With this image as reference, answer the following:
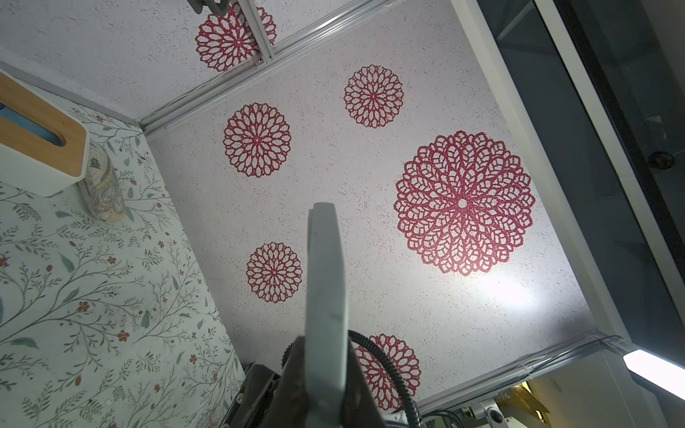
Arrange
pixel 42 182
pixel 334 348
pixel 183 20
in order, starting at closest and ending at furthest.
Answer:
1. pixel 334 348
2. pixel 42 182
3. pixel 183 20

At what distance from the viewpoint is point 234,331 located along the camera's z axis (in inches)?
28.88

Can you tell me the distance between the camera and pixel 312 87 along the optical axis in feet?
2.324

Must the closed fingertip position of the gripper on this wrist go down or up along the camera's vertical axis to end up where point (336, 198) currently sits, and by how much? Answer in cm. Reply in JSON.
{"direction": "up", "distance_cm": 8.8}

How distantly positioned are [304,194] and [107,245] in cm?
45.2

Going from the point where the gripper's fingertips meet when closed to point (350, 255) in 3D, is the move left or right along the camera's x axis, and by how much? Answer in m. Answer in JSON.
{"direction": "right", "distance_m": 0.082}

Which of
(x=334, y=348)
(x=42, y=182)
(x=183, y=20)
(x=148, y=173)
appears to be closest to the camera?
(x=334, y=348)

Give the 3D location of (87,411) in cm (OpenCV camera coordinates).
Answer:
(-31.3, 25.0, 32.0)

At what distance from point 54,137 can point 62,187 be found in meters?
0.073

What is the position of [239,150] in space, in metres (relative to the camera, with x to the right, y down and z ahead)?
(-0.249, -0.176, 0.729)

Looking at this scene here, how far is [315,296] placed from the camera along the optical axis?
0.214 feet

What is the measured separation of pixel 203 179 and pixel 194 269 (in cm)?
25.5

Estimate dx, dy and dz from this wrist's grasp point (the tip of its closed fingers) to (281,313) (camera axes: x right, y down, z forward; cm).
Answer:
(-12.2, 23.5, 63.1)

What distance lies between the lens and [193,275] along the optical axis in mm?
629

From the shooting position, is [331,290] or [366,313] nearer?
[331,290]

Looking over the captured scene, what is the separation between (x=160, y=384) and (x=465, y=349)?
2.464 ft

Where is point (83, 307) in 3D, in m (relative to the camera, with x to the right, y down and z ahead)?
(-0.362, 0.136, 0.365)

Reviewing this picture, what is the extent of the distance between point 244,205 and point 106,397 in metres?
0.477

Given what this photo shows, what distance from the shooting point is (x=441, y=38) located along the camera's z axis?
0.678 metres

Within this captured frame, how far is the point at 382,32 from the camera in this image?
0.690 m

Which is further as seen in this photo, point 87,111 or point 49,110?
point 87,111

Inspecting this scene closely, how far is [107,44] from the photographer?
0.482 m

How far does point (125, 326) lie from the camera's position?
0.413 meters

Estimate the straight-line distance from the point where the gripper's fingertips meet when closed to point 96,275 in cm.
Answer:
48.8

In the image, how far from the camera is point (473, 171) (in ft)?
2.225

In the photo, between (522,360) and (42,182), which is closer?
(42,182)

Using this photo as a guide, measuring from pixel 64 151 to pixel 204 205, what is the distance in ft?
1.230
